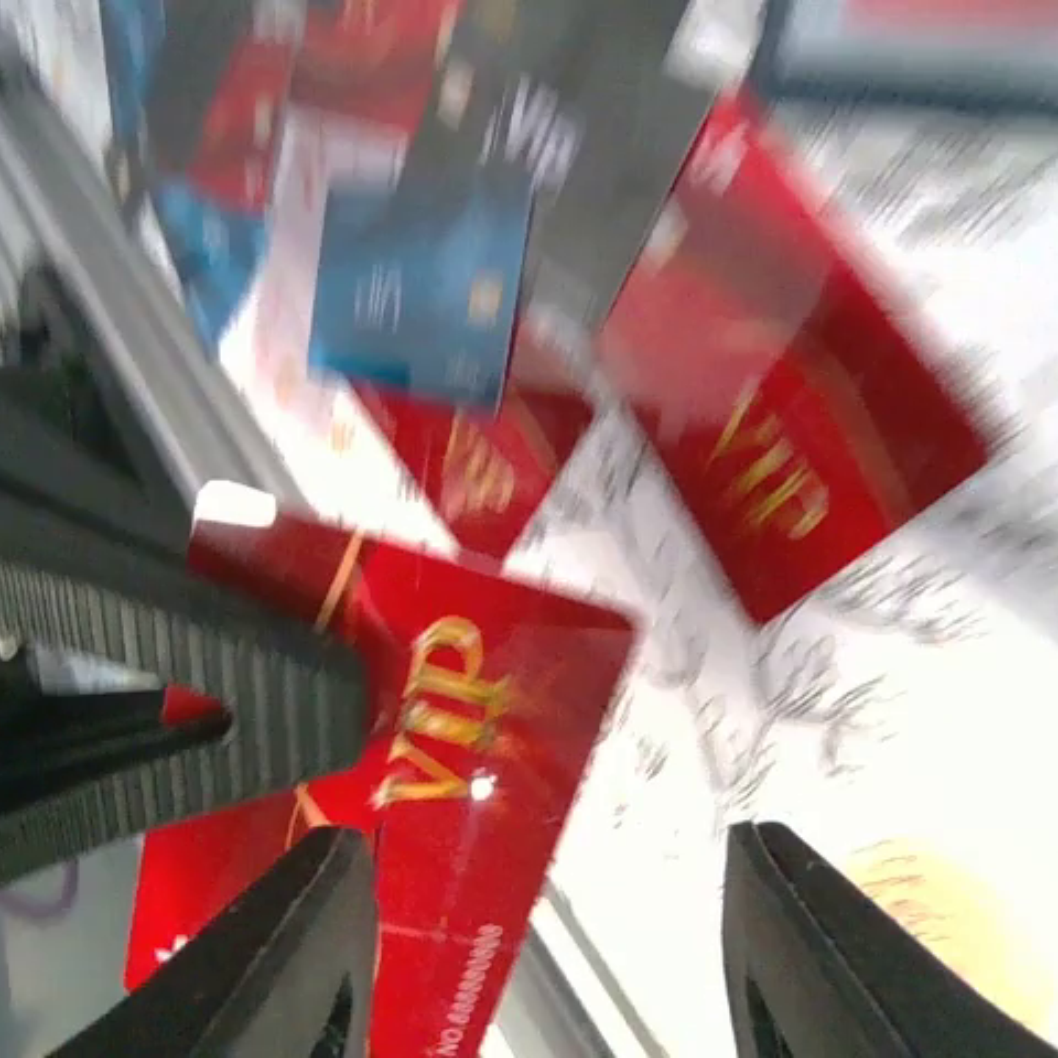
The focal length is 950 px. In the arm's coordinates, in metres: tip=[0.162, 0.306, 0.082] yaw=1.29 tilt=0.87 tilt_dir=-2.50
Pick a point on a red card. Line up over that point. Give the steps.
Red card: pixel (807, 428)
Where the gripper would land: (908, 758)
Gap right in the image ≈ -0.016 m
Gap up in the image ≈ 0.055 m
Image right, in the arm's axes = (cos(yaw), sin(yaw)) = (cos(1.29), sin(1.29)) = (0.277, 0.961)
Image up, in the arm's axes = (-sin(yaw), cos(yaw)) = (-0.961, 0.277)
Move = gap right · image right + gap up · image up = -0.016 · (0.277, 0.961) + 0.055 · (-0.961, 0.277) = (-0.057, 0.000) m
New position = tip + move = (0.162, 0.306) + (-0.057, 0.000) = (0.105, 0.306) m
Distance to move = √((-0.057)² + 0.000²) = 0.057 m
Lined up to begin with (within 0.02 m)? 0.057 ≥ 0.02, so no
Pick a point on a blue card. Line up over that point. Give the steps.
Blue card: pixel (424, 241)
Where the gripper would land: (908, 758)
Gap right in the image ≈ -0.119 m
Gap up in the image ≈ 0.113 m
Image right, in the arm's axes = (cos(yaw), sin(yaw)) = (cos(1.29), sin(1.29)) = (0.277, 0.961)
Image up, in the arm's axes = (-sin(yaw), cos(yaw)) = (-0.961, 0.277)
Move = gap right · image right + gap up · image up = -0.119 · (0.277, 0.961) + 0.113 · (-0.961, 0.277) = (-0.142, -0.083) m
New position = tip + move = (0.162, 0.306) + (-0.142, -0.083) = (0.020, 0.223) m
Distance to move = √((-0.142)² + (-0.083)²) = 0.164 m
Lined up to begin with (within 0.02 m)? 0.164 ≥ 0.02, so no
